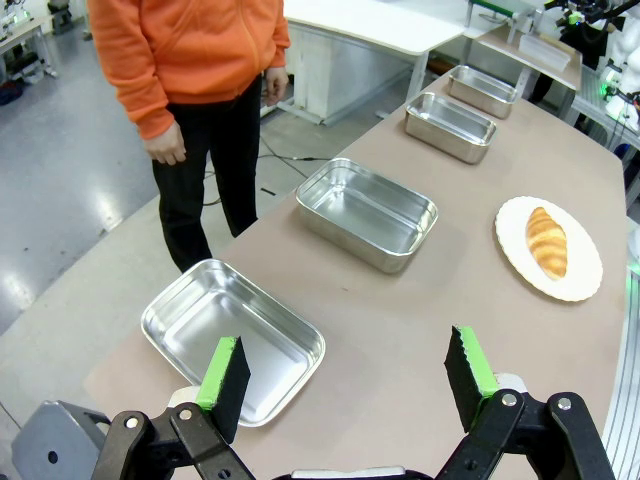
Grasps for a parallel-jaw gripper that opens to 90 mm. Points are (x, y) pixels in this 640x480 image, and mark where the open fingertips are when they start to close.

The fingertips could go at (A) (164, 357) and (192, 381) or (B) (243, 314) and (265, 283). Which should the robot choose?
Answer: B

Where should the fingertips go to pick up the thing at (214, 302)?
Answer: [[187, 394], [205, 375]]

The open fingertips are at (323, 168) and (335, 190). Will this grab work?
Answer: Yes

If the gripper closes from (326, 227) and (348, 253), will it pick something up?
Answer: No

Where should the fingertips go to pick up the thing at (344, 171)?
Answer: [[393, 249], [418, 277]]

